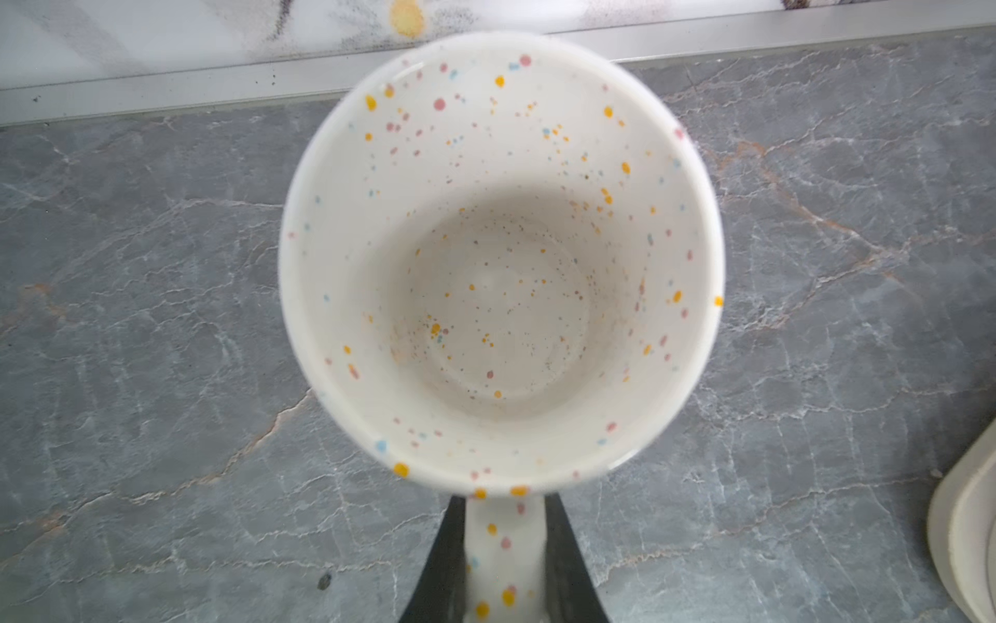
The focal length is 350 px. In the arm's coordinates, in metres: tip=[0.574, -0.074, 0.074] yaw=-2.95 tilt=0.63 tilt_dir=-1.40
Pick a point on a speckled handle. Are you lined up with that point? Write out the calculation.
Speckled handle: pixel (510, 572)
Where the gripper would land if it went straight down: (505, 504)
Offset right in the picture: about 0.001 m
Offset up in the picture: about -0.002 m
Picture right, in the arm's axes = (cos(yaw), sin(yaw)) = (cos(-2.95), sin(-2.95)) = (-0.982, -0.190)
Picture up, in the arm's axes = (-sin(yaw), cos(yaw)) = (0.190, -0.982)
Move = offset right * picture right + offset up * picture up = 0.001 * (-0.982, -0.190) + (-0.002) * (0.190, -0.982) = (-0.001, 0.002) m
New position = tip + move = (0.574, -0.074) + (-0.001, 0.002) = (0.573, -0.072) m
Length of the move = sqrt((-0.001)^2 + 0.002^2) = 0.002 m
Lined up (within 0.02 m)? 0.002 < 0.02, so yes
